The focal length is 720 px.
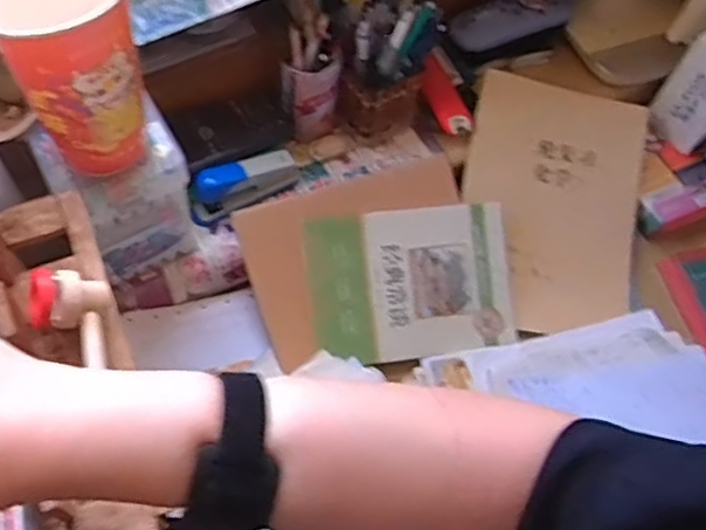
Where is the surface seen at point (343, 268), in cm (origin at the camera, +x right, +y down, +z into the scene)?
(-1.3, 0.4, 78.2)

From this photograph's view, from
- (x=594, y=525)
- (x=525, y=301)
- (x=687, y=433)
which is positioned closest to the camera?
(x=594, y=525)

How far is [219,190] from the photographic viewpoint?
753mm

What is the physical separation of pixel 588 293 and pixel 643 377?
13.4cm

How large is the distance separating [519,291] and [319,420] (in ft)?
1.920

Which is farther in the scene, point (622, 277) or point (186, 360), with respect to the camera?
point (622, 277)

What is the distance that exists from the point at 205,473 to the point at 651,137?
82.4cm

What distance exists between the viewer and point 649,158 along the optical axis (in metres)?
0.940

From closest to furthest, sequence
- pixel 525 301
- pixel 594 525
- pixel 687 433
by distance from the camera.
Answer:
pixel 594 525 < pixel 687 433 < pixel 525 301

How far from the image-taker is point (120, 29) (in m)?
0.503

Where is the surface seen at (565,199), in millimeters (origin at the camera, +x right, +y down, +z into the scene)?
(246, -77, 890)

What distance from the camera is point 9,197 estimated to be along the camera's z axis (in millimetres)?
669

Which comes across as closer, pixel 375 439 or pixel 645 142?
pixel 375 439

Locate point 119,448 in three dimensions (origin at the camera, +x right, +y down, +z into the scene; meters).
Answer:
(-0.096, 0.075, 0.288)

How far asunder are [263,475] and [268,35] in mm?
646

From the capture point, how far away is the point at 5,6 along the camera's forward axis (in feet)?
1.525

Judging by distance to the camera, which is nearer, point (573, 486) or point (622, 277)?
point (573, 486)

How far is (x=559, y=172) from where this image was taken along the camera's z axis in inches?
34.94

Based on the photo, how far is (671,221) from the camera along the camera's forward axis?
35.77 inches

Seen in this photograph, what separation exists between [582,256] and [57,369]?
0.697 m

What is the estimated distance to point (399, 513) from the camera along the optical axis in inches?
12.15

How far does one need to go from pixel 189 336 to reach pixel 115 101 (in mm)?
306

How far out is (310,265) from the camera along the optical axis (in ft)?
2.512
